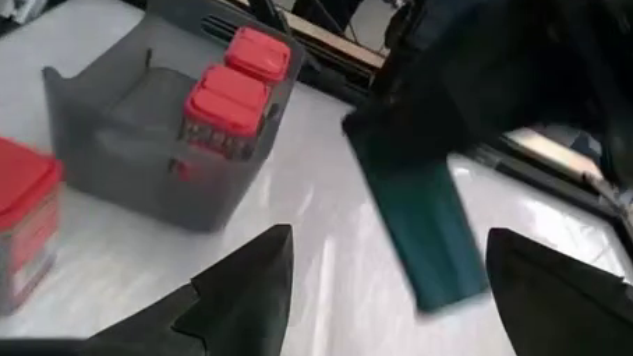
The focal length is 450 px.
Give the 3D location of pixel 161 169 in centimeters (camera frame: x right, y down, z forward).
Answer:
(-10.2, -0.6, 30.9)

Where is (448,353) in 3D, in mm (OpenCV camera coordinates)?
(106, 141, 357)

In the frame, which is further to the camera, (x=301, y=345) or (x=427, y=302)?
(x=301, y=345)

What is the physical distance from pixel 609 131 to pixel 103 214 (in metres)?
0.32

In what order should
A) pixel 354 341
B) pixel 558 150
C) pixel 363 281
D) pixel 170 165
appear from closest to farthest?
1. pixel 170 165
2. pixel 354 341
3. pixel 363 281
4. pixel 558 150

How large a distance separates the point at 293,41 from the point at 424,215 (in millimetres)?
313

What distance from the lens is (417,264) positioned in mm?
169

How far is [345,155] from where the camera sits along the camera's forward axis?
509 millimetres

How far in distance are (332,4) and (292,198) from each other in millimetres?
522

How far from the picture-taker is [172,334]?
60mm

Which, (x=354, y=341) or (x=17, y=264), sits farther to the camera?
(x=354, y=341)

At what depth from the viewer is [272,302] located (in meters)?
0.09

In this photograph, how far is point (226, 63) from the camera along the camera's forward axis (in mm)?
369

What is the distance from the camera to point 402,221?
0.542 feet

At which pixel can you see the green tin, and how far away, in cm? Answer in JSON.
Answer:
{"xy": [430, 232], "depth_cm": 16.5}

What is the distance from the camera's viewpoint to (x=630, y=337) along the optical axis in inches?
2.27

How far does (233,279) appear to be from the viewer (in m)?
0.08

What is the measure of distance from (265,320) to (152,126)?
0.35 metres
